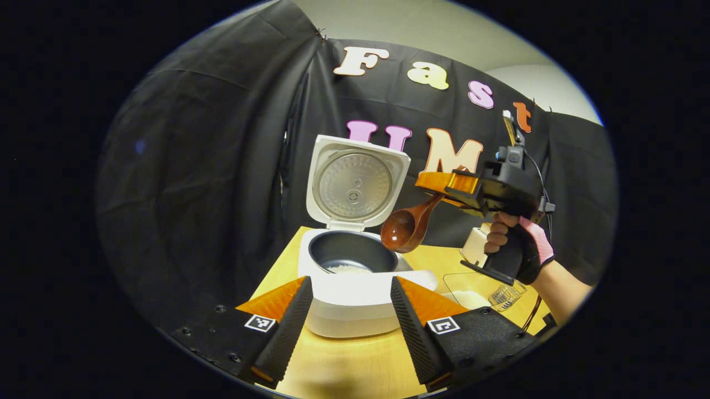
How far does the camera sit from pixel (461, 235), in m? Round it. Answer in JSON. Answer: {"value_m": 0.83}
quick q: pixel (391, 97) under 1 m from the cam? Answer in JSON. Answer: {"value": true}
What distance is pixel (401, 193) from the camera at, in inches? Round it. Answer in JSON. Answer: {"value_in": 31}
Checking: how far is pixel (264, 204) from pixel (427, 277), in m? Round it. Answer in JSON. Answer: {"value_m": 0.68}
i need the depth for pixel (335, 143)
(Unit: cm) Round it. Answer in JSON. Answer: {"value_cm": 34}
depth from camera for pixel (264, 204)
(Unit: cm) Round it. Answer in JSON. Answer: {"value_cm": 68}
